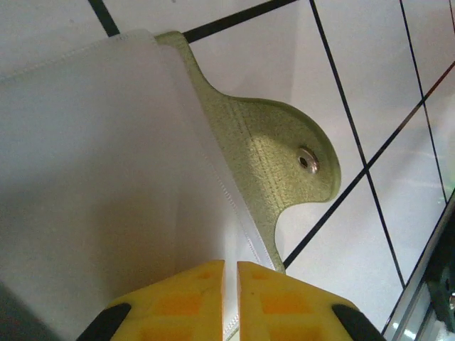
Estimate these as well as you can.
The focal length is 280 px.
the card holder at (274,153) target offset from the jaw tips (cm; count right and up and forward as positive): [1.7, 3.1, 3.0]
